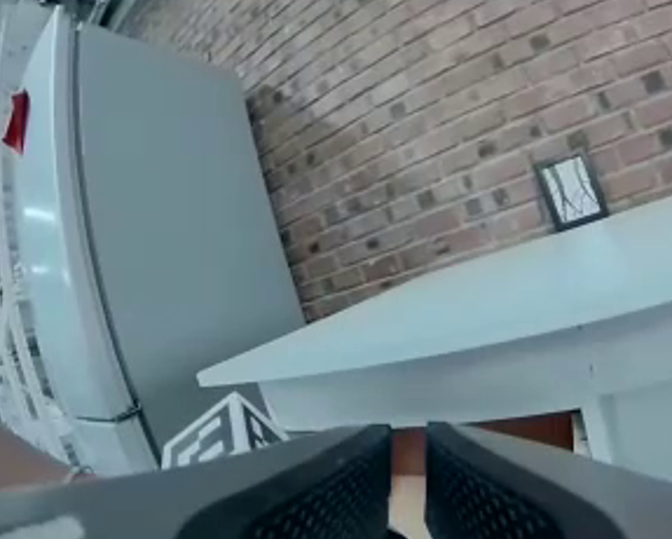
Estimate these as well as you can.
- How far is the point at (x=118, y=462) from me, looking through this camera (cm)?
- 61.1 centimetres.
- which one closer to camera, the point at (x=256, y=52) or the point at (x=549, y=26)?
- The point at (x=549, y=26).
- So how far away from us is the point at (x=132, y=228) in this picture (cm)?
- 69.1 centimetres.
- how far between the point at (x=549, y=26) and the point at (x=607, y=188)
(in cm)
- 37.7 centimetres.
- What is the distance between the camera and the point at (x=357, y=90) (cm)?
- 87.9 centimetres.
